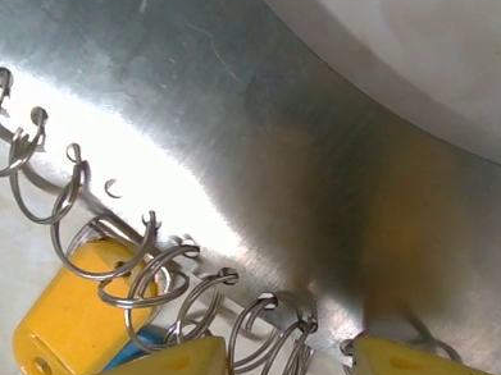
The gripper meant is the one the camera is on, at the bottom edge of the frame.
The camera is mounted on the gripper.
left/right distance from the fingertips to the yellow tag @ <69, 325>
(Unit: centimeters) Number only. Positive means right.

-5.0

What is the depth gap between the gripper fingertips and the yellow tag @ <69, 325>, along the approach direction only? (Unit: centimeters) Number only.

1.9

